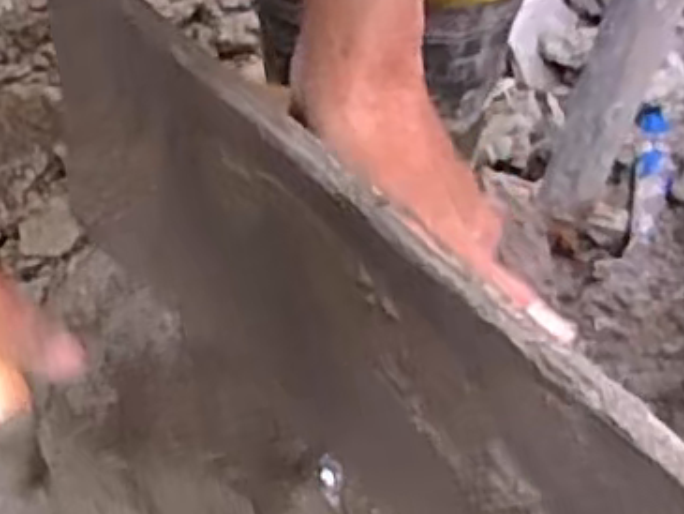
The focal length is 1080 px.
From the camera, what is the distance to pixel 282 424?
0.771m

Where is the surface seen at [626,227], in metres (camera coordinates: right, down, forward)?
(0.251, -0.025, 0.971)

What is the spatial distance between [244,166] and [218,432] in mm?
403

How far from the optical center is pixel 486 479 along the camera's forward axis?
0.370 metres

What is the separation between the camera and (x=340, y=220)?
14.26 inches

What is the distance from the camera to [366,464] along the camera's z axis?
16.47 inches

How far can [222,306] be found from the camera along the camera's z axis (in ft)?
1.436

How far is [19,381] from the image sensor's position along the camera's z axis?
430 millimetres

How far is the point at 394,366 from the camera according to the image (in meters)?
0.379

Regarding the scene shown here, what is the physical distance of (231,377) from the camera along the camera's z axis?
76.7cm

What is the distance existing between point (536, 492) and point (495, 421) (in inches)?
1.18

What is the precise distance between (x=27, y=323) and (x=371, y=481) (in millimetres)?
151

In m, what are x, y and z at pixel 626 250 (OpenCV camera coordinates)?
(0.246, -0.005, 0.953)

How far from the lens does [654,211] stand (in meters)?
0.967

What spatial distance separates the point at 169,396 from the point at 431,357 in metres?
0.430

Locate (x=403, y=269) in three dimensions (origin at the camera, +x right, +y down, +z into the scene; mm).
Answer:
(19, 4, 346)
